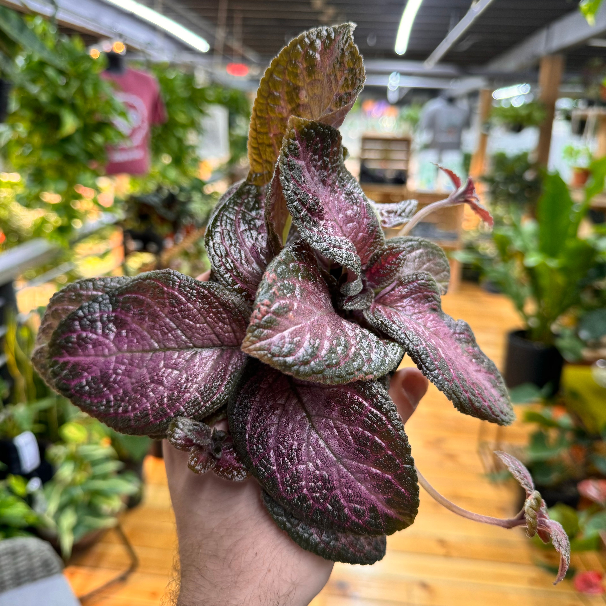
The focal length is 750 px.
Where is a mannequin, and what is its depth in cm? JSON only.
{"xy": [136, 117], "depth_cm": 367.5}
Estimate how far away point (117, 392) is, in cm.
170.5
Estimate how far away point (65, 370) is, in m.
1.69
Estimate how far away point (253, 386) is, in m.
1.74
